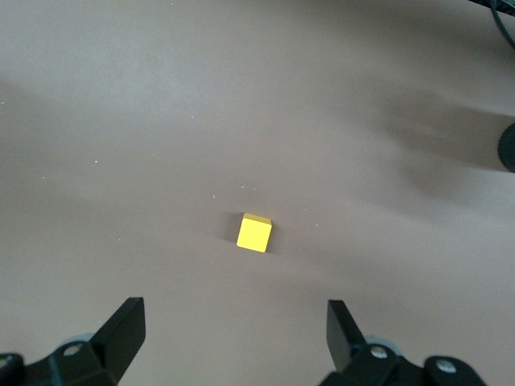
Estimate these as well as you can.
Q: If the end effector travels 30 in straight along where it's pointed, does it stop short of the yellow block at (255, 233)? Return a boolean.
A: False
